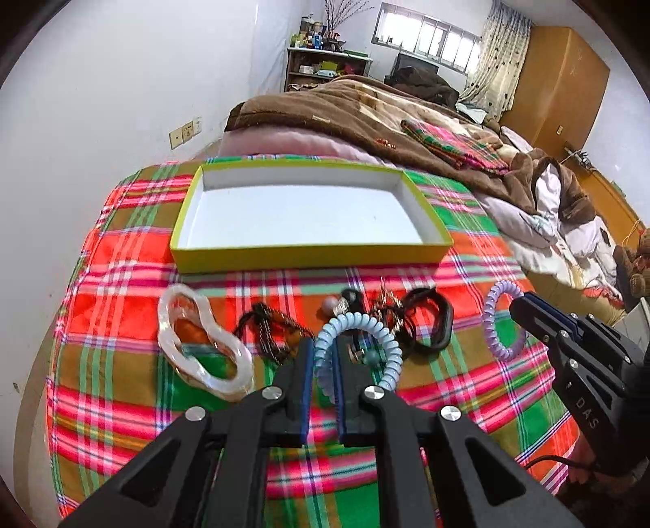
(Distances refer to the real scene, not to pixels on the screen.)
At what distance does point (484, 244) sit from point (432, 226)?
0.113 m

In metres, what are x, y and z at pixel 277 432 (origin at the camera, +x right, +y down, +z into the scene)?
(-0.013, 0.044, 0.061)

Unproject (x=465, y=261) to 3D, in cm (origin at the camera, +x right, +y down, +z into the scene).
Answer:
(17.9, -2.2, 27.4)

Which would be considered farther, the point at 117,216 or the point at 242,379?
the point at 117,216

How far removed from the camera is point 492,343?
0.407 ft

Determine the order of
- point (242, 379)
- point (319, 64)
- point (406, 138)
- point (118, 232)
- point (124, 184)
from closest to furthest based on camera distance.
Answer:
point (242, 379) → point (118, 232) → point (124, 184) → point (406, 138) → point (319, 64)

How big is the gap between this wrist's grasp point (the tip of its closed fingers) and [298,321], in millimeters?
68

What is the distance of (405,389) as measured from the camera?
0.173 m

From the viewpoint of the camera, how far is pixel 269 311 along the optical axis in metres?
0.188

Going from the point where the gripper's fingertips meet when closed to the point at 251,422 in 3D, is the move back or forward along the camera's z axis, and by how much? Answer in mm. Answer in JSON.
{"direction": "back", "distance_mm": 71}

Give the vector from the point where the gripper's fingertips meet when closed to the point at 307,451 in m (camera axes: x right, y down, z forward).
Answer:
(-0.009, 0.080, 0.008)

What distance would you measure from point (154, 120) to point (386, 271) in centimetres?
111.5

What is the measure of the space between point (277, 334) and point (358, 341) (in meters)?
0.062

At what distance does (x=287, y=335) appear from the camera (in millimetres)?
186

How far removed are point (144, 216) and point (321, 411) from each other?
281 mm

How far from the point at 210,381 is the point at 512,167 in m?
1.090

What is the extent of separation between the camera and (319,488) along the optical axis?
12.1cm

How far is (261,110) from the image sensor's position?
45.3 centimetres

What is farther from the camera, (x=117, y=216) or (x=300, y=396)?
(x=117, y=216)

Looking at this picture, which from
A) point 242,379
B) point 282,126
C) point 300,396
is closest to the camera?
point 300,396

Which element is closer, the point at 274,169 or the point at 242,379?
the point at 242,379

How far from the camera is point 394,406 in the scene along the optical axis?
0.066m

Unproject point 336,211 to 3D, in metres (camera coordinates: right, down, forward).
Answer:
(0.018, -0.079, 0.286)

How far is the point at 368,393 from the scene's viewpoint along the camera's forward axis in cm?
7.4

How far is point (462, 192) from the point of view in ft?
1.289

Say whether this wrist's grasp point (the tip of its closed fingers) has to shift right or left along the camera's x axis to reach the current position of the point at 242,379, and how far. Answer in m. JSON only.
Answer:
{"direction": "left", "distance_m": 0.047}

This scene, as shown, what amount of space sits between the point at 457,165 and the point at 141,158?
115.5cm
